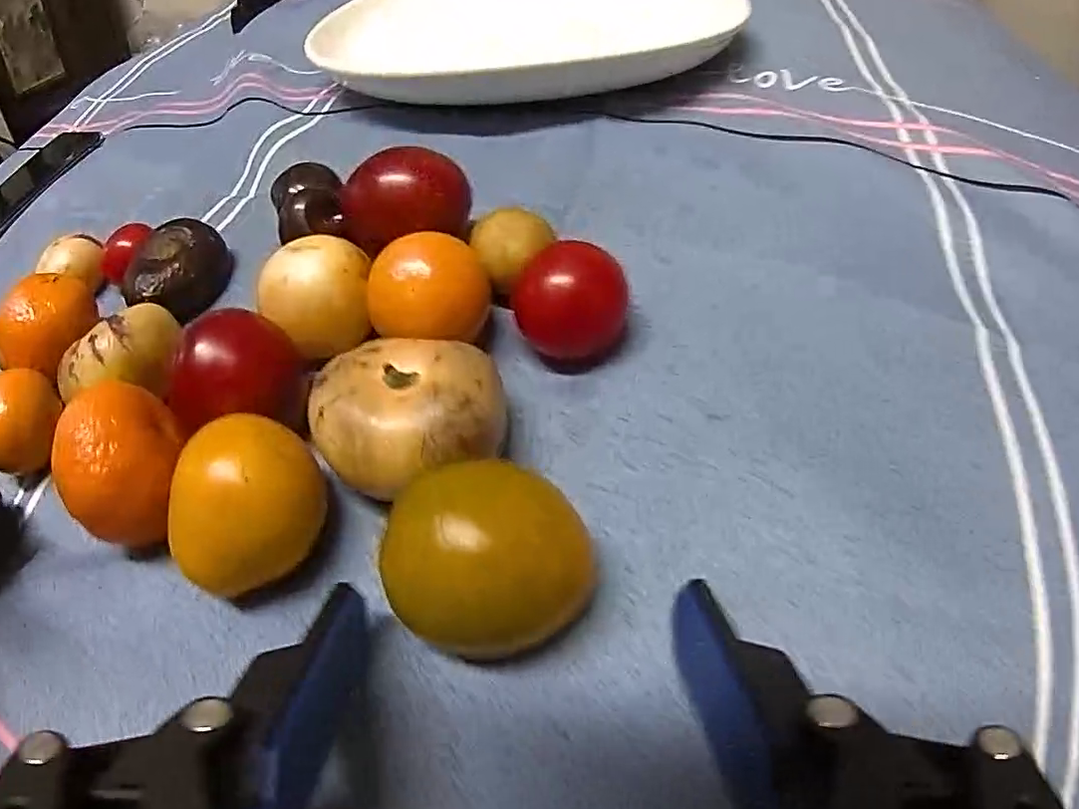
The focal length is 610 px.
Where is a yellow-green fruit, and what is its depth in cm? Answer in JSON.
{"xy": [487, 558], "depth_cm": 10.2}
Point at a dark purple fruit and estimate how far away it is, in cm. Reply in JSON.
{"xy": [316, 175], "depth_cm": 21.2}
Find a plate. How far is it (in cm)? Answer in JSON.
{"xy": [542, 27], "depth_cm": 32.1}
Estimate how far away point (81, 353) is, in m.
0.15
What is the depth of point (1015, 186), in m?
0.19
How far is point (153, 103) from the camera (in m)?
0.37
